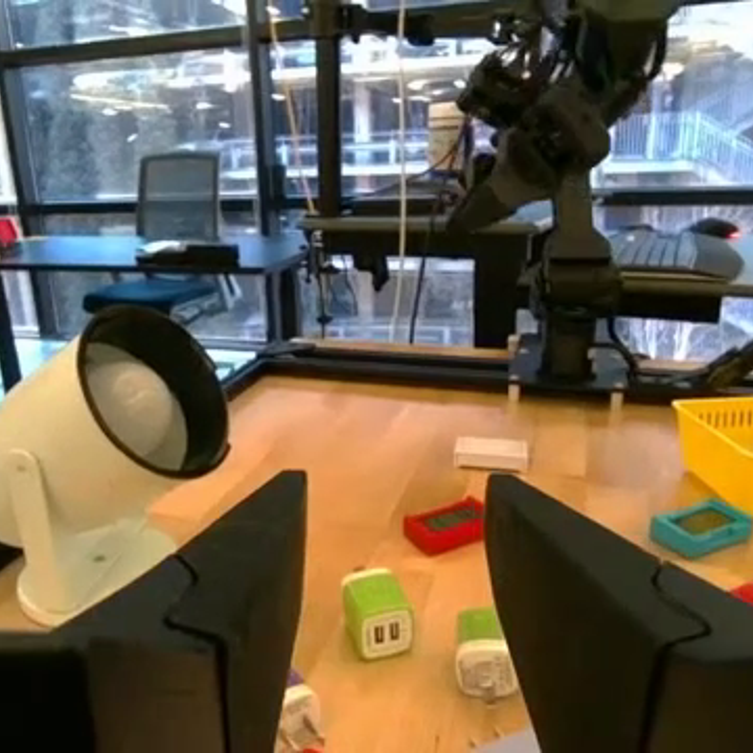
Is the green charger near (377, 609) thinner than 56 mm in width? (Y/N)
Y.

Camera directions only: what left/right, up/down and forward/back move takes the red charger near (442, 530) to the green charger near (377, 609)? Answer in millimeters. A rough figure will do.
Left: 53 mm, then down: 20 mm, then back: 108 mm.

